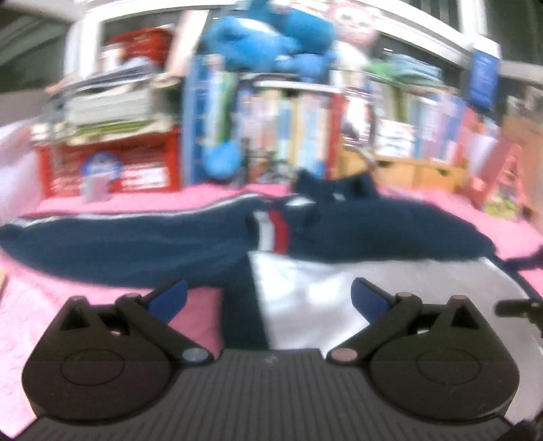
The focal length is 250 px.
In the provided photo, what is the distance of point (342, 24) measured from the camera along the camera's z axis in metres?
0.50

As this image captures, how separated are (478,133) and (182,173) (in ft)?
2.87

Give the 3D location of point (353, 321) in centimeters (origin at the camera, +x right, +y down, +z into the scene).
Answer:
(7.6, 9.2, 21.2)

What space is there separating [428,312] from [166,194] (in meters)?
0.50

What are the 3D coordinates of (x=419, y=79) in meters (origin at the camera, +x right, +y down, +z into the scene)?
(0.440, -0.414, 0.568)

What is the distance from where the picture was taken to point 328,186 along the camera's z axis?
509mm

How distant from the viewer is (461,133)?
2.008ft

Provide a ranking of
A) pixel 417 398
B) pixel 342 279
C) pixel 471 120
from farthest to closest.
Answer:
pixel 471 120 → pixel 342 279 → pixel 417 398

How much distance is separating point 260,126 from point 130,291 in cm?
43.3

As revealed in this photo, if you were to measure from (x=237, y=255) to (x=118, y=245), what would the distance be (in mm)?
166

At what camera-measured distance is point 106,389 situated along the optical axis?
0.04 metres

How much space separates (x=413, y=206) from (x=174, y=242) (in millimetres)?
401

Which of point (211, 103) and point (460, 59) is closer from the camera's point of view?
point (211, 103)

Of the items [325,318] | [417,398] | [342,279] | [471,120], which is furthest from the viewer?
[471,120]

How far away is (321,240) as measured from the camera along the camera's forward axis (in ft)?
1.02

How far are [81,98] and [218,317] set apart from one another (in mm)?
487

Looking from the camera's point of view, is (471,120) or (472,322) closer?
(472,322)

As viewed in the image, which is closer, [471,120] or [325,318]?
[325,318]

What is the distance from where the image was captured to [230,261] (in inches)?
10.95

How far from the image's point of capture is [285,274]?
0.27 m

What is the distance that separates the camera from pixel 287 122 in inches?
22.05

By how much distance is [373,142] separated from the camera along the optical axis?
579 millimetres

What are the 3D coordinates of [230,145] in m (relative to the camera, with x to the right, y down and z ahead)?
(-0.078, -0.148, 0.484)
